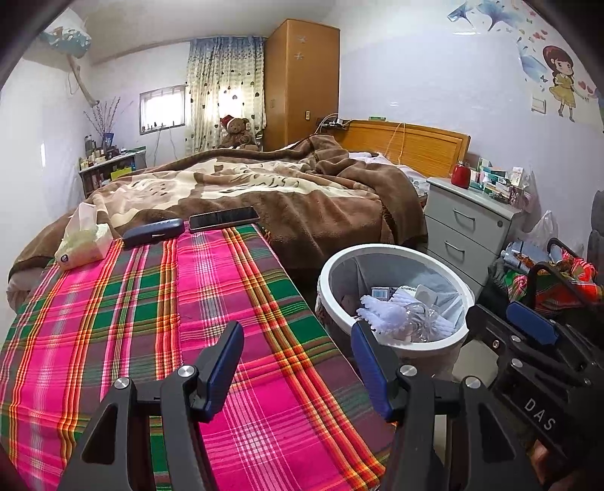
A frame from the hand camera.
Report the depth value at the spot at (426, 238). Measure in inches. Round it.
35 in

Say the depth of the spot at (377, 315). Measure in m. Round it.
0.24 m

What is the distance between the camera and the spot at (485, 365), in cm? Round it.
61 cm

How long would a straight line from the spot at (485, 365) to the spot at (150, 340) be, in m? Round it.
1.01 m

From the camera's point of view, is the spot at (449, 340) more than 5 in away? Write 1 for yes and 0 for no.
1

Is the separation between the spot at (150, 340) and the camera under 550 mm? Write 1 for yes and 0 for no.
1

